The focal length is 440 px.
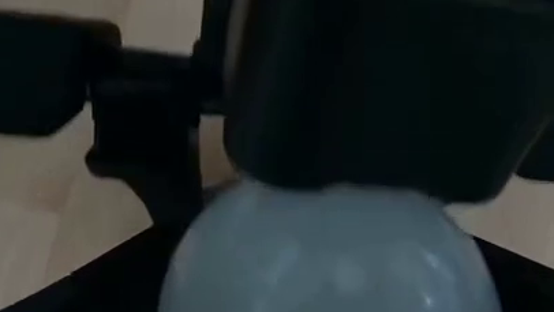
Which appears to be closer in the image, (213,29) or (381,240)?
(381,240)

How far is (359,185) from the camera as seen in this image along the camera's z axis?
0.067m

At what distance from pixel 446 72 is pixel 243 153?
3.0 centimetres

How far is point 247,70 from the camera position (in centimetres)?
6.2

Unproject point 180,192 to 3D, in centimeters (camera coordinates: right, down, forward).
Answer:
(-2.6, 1.0, 11.7)

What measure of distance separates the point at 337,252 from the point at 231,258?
0.016 meters

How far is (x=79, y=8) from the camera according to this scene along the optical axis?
0.736 ft

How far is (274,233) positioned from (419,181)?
2.3cm

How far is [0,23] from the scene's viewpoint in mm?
97

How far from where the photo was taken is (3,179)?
0.211 meters

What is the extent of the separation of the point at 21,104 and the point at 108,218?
13.0cm

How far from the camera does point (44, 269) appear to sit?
0.689 feet

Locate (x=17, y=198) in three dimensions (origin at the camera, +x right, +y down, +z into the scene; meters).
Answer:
(-0.127, 0.021, 0.211)

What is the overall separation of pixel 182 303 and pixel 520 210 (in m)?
0.235

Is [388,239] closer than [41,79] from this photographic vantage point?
Yes

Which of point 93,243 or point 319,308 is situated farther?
point 93,243

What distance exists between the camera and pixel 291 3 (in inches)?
2.14

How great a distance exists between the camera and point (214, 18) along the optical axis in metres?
0.118

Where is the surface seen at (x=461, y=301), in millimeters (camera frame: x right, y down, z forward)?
(28, 22, 69)

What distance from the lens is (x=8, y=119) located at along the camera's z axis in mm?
97

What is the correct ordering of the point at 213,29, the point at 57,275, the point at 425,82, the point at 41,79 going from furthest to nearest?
the point at 57,275, the point at 213,29, the point at 41,79, the point at 425,82

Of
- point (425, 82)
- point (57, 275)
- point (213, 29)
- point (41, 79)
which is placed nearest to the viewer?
point (425, 82)
